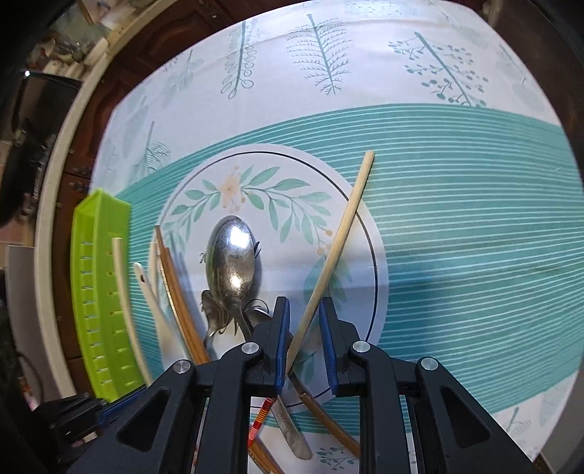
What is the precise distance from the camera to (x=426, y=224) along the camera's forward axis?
115mm

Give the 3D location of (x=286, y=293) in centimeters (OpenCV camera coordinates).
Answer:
(-0.9, 2.6, 13.7)

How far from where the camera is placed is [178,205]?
0.170 m

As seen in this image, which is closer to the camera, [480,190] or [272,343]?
[272,343]

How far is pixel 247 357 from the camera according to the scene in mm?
73

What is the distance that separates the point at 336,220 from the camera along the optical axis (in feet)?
0.429

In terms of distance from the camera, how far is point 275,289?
139 mm

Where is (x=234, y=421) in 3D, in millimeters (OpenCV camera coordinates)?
(-18, 46, 46)

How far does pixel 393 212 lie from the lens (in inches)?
4.77

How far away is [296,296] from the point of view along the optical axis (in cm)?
13.5

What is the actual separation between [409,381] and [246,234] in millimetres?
123

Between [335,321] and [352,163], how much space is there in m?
0.093

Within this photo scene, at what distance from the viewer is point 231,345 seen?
147 mm

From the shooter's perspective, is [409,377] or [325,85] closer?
[409,377]

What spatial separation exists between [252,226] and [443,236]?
4.73 inches

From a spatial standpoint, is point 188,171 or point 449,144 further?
point 188,171

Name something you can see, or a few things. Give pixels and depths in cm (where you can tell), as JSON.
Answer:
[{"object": "printed circle", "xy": [277, 160], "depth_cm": 14.4}, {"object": "large metal spoon", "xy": [231, 259], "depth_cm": 14.0}, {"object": "green tray", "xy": [98, 291]}, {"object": "pale chopstick", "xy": [339, 233], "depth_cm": 12.9}]

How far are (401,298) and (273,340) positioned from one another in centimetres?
7.6
